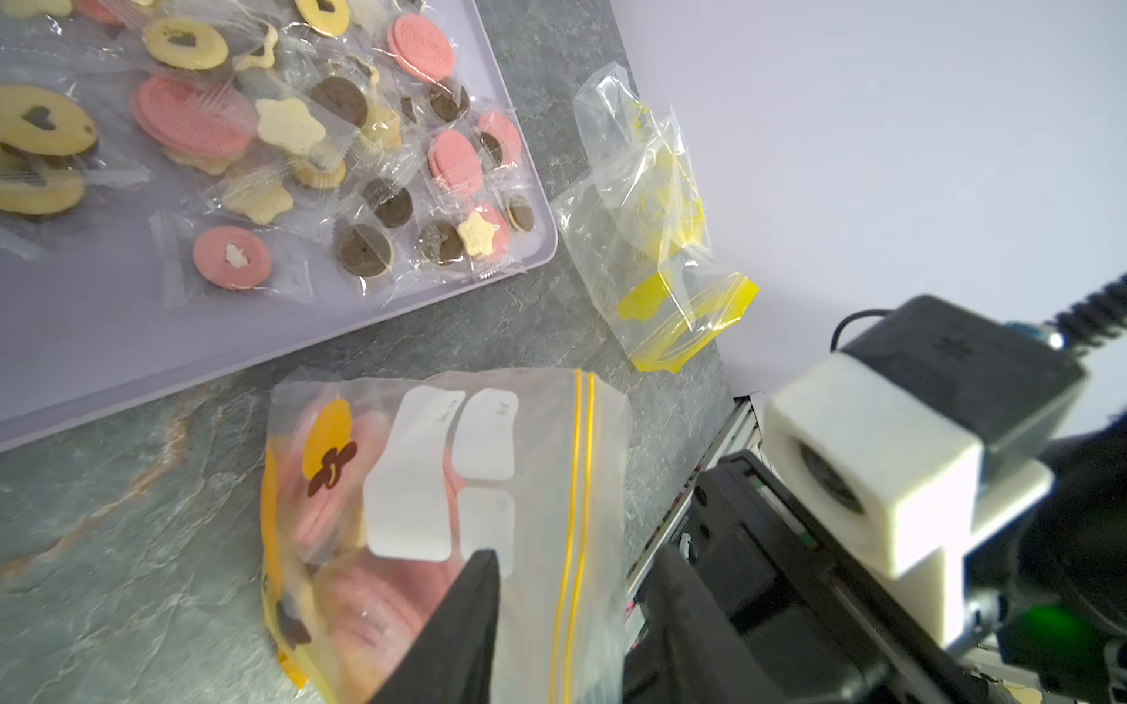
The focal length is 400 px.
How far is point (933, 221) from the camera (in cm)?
48.5
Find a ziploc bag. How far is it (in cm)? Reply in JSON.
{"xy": [667, 294], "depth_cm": 38.5}
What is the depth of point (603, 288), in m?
0.425
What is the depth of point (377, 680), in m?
0.113
